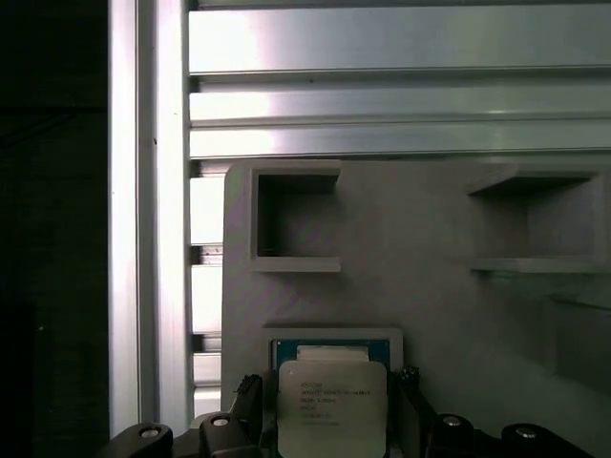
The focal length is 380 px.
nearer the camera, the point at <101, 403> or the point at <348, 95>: point at <348, 95>
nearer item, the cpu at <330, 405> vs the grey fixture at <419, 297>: cpu
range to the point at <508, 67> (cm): 18
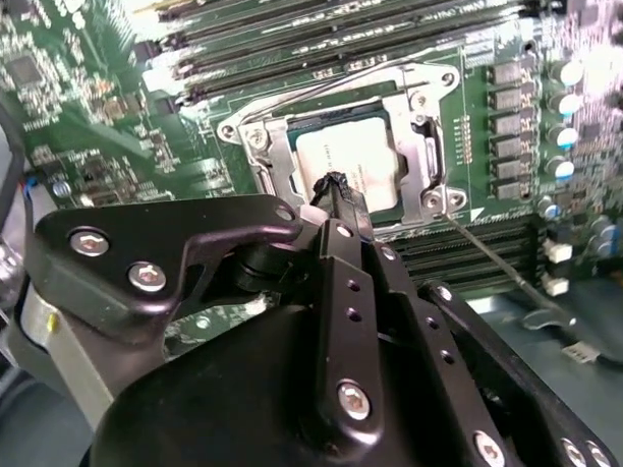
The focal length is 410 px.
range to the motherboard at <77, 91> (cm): 17
